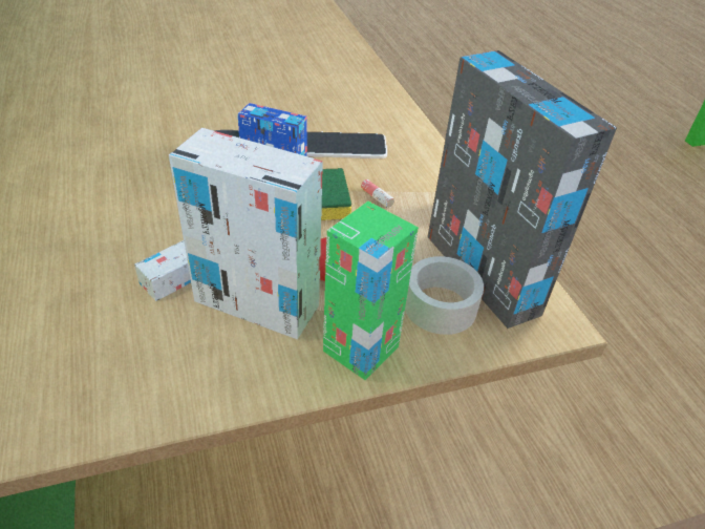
Give me the depth of the phone @ (345, 145). Answer: About 1.101 metres
Give me the depth of the spot at (451, 250). Answer: About 0.875 metres
Give me the depth of the box @ (366, 287). Answer: About 0.628 metres
Give me the depth of the battery @ (378, 193). Answer: About 0.981 metres
Give me the depth of the spot at (489, 114). Answer: About 0.716 metres
